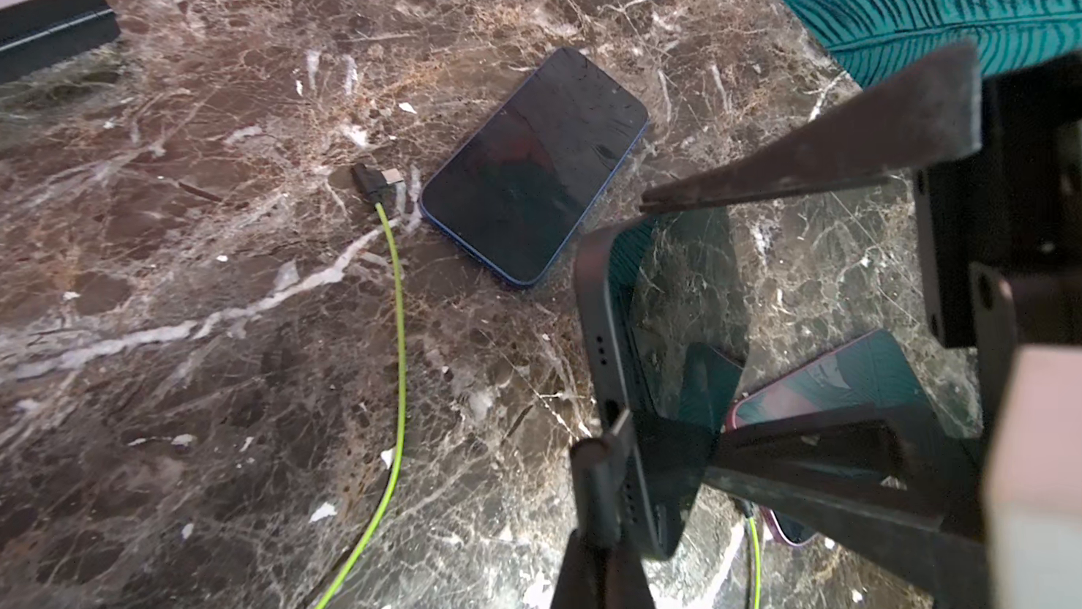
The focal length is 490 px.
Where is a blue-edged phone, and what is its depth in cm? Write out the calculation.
Position in the image: (513, 192)
Endpoints: (487, 121), (590, 206)
Size in the image = √((590 − 487)² + (206 − 121)²) = 134 px
True size ≈ 7.0 cm
Distance from the camera = focal length × true size ÷ size in the image = 490 × 7.0 ÷ 134 = 25.6 cm
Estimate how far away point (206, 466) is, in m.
0.176
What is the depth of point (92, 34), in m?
0.207
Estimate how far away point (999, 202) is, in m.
0.105
